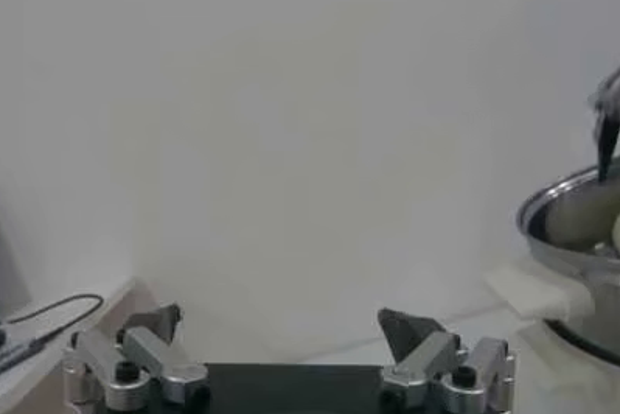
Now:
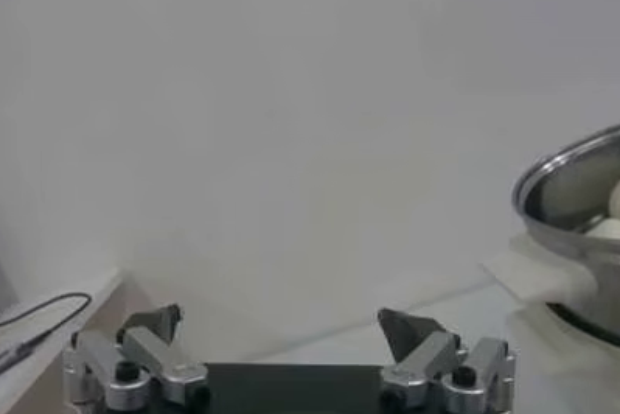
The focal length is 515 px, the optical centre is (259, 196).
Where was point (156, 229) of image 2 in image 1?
[169, 237]
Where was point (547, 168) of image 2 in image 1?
[552, 194]
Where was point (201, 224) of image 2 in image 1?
[213, 235]
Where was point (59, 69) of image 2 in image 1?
[86, 78]
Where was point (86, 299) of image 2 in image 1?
[98, 300]
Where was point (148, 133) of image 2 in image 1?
[167, 143]
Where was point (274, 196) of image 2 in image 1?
[285, 211]
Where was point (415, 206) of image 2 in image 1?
[424, 227]
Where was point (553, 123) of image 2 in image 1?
[563, 153]
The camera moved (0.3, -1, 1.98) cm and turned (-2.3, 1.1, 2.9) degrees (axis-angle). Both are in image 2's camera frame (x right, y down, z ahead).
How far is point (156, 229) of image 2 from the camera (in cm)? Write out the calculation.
In image 1: (169, 237)
Lens distortion: small
Without the rotation = (169, 237) rotated by (2.3, -1.1, -2.9) degrees = (161, 221)
Shift in y = 221 - 229 = -8 px, too small to triangulate
Depth ≈ 80.1 cm
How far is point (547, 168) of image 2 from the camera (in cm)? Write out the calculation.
In image 1: (552, 194)
Lens distortion: small
Without the rotation = (552, 194) rotated by (2.3, -1.1, -2.9) degrees = (538, 159)
Shift in x = 538 - 547 = -9 px, too small to triangulate
Depth ≈ 46.7 cm
